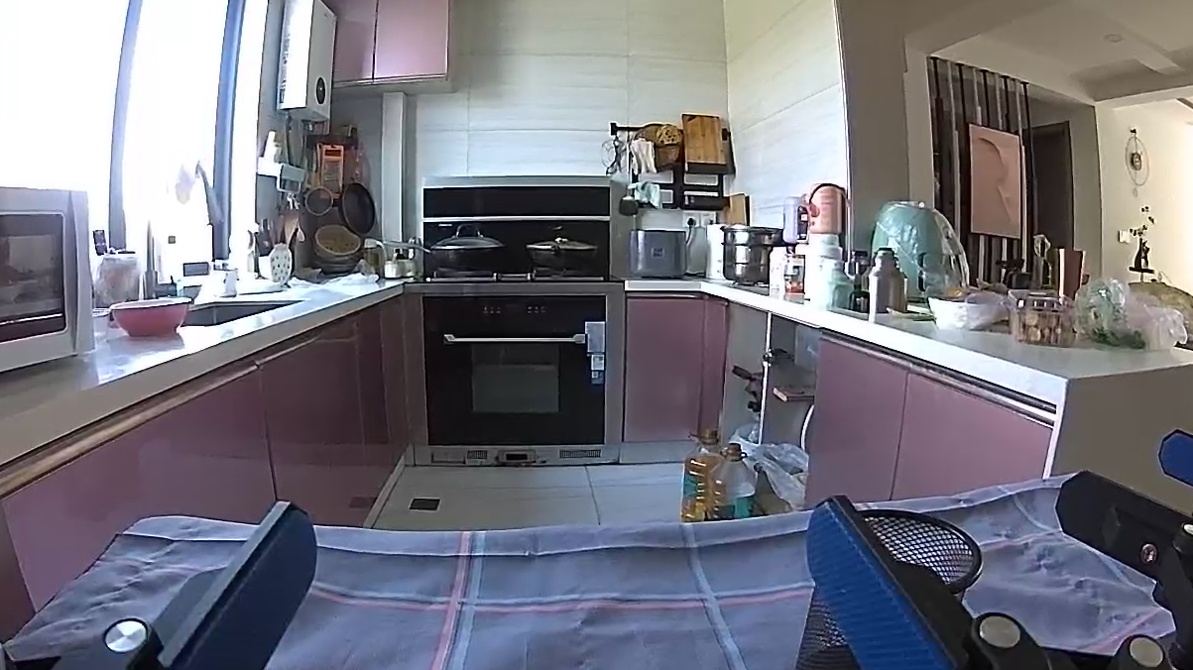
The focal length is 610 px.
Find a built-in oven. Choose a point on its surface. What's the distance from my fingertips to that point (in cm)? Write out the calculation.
Where the fingertips would meet: at (558, 492), depth ≈ 13.1 cm
Built-in oven: at (523, 360), depth ≈ 253.2 cm
Forward = object depth - fingertip depth = 253.2 - 13.1 = 240.1 cm
Right of the fingertips ≈ -15.0 cm
Down from the fingertips ≈ 7.9 cm
Distance = √(forward² + right² + down²) = √(240.1² + (-15.0)² + 7.9²) = 240.7 cm
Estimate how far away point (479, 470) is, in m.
2.53
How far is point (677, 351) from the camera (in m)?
2.55
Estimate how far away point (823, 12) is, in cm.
182.2
